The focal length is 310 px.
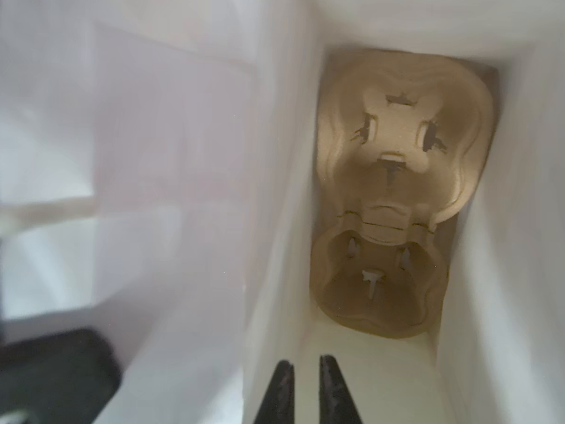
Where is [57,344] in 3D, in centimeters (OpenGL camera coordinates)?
(-4.8, -2.6, -7.2)

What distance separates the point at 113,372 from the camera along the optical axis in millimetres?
79

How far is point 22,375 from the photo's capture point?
0.07m

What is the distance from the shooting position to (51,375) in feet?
0.23

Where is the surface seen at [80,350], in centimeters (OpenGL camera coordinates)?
(-4.3, -2.8, -7.3)

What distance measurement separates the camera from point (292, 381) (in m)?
0.09

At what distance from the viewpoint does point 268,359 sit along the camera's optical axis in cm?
13.9

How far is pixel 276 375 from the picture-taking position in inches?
3.43

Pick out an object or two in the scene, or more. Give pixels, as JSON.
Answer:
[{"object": "tan carrier", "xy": [393, 200]}]

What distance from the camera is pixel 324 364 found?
9.0 centimetres

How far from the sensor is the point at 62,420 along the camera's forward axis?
73 millimetres
